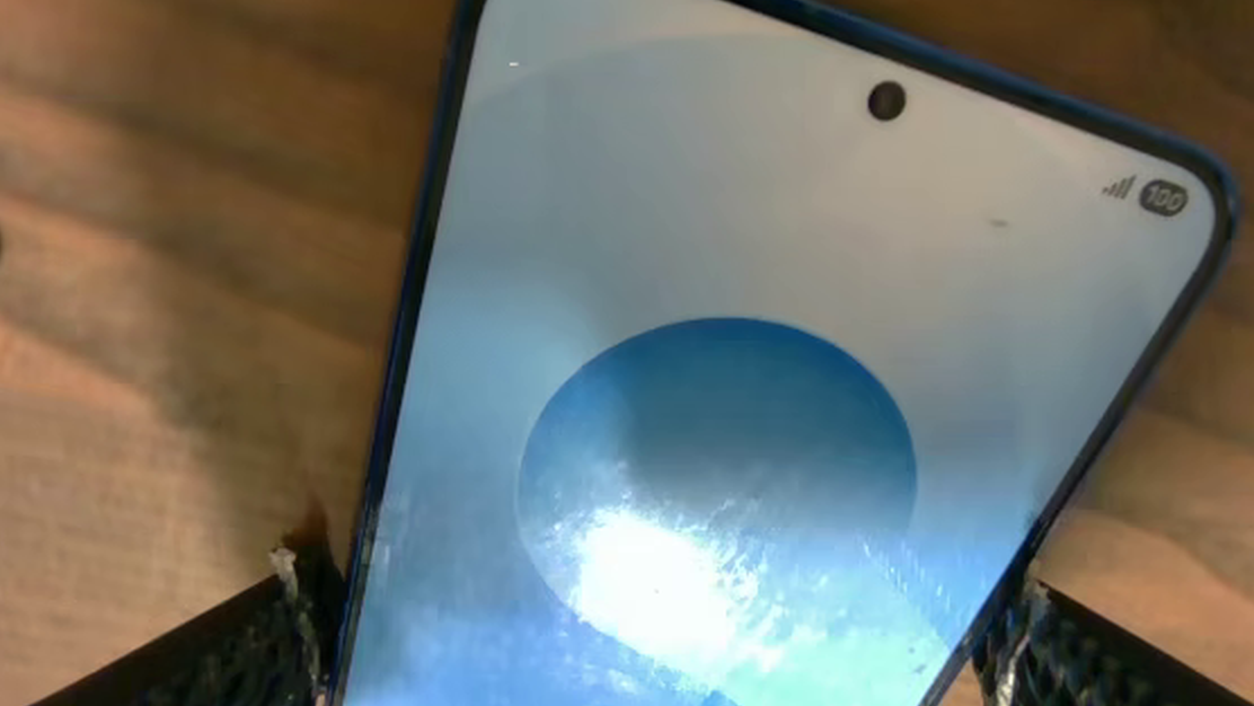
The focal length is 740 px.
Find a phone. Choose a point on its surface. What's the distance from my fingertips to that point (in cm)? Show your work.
Where the fingertips would meet: pixel (652, 616), depth ≈ 9.5 cm
Phone: pixel (813, 267), depth ≈ 7.6 cm
Forward = object depth − fingertip depth = 7.6 − 9.5 = -1.9 cm
Right of the fingertips ≈ 1.7 cm
Down from the fingertips ≈ -4.3 cm
Straight-line distance = √(forward² + right² + down²) = √((-1.9)² + 1.7² + (-4.3)²) = 5.0 cm
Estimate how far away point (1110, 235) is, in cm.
7.7
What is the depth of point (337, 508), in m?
0.091
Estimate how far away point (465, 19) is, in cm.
6.9
